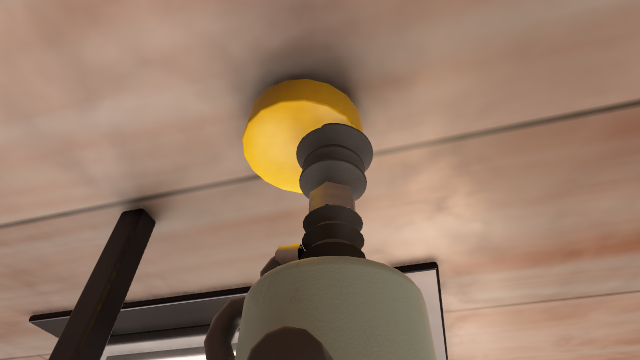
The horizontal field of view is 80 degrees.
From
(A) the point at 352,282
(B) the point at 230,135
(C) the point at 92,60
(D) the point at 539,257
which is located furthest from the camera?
(D) the point at 539,257

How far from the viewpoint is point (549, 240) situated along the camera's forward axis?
0.184m

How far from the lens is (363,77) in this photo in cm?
12.4

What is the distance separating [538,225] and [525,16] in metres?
0.104

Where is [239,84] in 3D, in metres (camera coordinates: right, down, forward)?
(-0.027, -0.032, 0.126)

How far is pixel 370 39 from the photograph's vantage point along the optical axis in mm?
115

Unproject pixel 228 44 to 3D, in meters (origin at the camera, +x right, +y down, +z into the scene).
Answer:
(-0.028, -0.042, 0.117)

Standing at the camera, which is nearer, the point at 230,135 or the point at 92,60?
the point at 92,60

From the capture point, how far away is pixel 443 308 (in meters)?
0.235

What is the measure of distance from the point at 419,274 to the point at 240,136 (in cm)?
11.9

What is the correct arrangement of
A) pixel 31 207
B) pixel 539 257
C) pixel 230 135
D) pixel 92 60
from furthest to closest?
pixel 539 257 → pixel 31 207 → pixel 230 135 → pixel 92 60

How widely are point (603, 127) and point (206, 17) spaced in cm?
14.0

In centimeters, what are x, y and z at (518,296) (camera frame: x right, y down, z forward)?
(11.6, 6.8, 22.3)

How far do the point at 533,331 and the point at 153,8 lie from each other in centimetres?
28.5

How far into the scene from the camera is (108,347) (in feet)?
0.831

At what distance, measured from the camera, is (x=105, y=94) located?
0.130m

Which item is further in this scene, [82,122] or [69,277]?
[69,277]

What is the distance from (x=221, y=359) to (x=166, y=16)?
0.308 feet

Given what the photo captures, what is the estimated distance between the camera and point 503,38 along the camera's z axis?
0.114 metres

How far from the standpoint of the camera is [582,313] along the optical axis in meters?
0.237

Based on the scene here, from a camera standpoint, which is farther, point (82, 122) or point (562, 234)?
point (562, 234)

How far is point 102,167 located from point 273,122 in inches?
3.35

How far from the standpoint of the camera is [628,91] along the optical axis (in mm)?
126
